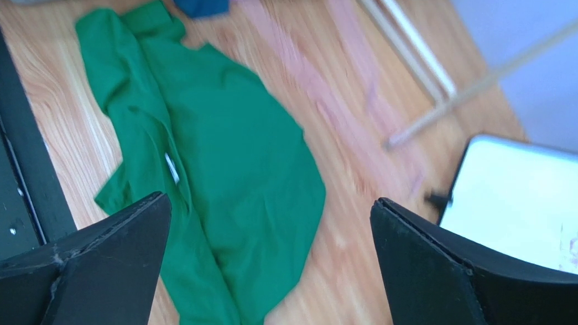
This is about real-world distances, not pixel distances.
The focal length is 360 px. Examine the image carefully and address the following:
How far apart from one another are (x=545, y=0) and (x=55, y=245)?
0.688 metres

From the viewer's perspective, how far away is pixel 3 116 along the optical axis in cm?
41.6

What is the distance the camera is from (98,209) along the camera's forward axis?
0.413 metres

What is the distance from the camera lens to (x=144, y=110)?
412 mm

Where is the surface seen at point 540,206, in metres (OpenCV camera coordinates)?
(0.335, 0.060, 0.487)

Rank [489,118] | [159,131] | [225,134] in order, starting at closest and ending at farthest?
[159,131]
[225,134]
[489,118]

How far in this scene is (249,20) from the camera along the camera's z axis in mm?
540

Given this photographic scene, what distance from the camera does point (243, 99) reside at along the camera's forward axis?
470 millimetres

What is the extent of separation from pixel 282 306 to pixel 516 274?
41.1 centimetres

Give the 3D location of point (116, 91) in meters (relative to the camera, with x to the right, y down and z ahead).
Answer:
(-0.213, -0.088, 0.430)

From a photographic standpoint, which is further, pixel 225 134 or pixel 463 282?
pixel 225 134

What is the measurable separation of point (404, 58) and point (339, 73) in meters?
0.125

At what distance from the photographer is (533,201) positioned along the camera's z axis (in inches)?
19.43

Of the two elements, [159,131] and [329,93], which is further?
[329,93]

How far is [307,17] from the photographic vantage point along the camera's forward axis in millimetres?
573

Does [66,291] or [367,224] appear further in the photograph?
[367,224]

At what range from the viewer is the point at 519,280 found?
0.216ft

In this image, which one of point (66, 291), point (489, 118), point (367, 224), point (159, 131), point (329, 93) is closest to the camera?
point (66, 291)

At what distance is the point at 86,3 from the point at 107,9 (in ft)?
0.216

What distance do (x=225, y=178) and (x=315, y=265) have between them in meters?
0.171

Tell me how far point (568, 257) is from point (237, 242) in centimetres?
40.8

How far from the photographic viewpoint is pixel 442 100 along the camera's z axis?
58.8 cm

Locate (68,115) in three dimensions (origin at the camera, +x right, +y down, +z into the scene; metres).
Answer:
(-0.275, -0.058, 0.429)
